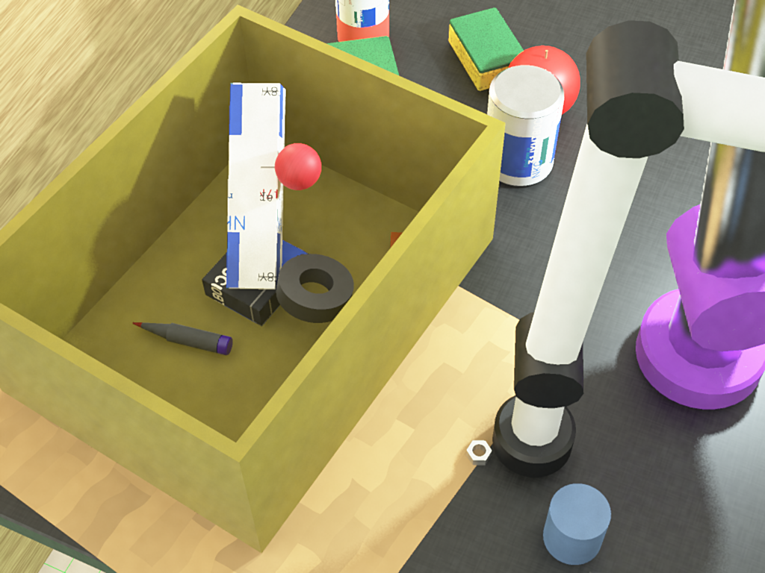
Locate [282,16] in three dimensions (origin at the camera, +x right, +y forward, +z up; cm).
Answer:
(-18.2, 209.9, 49.5)

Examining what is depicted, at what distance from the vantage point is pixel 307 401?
0.906 metres

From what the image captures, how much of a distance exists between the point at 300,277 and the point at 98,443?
0.234m

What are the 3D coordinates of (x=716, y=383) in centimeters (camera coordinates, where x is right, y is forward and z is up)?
(29.9, 102.9, -8.7)

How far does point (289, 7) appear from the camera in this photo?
2.114m

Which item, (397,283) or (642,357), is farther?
(642,357)

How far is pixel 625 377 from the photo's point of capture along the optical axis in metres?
1.074

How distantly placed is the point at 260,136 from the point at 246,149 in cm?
1.8

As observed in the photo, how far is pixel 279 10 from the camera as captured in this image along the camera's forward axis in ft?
6.806

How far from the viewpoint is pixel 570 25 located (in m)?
1.354

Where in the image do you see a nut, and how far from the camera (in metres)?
[479,446], 1.027 metres

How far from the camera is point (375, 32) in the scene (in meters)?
1.309

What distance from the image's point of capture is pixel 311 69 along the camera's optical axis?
111.7 centimetres

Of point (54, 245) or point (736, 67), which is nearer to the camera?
point (736, 67)

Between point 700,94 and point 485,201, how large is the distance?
44.5 centimetres

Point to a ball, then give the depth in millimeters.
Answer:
[297,166], 1034 millimeters

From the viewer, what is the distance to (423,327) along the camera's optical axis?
3.592ft

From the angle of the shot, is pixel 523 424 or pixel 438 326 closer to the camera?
pixel 523 424

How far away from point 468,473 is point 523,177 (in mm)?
338
